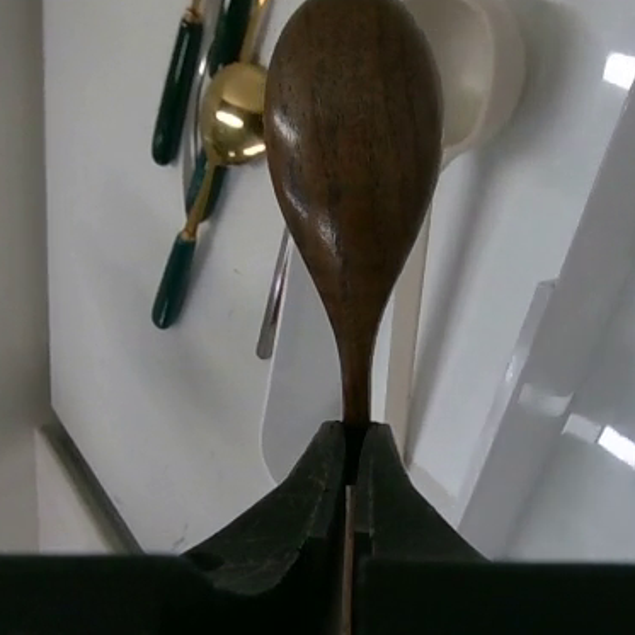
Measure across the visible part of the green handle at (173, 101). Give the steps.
Real span: about 7.9 cm
Edge pixels: (161, 164), (190, 21)
Span in the image = sqrt((190 - 161)^2 + (164 - 21)^2) = 146 px
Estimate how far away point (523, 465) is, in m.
0.205
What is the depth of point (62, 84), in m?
0.477
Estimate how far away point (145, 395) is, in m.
0.472
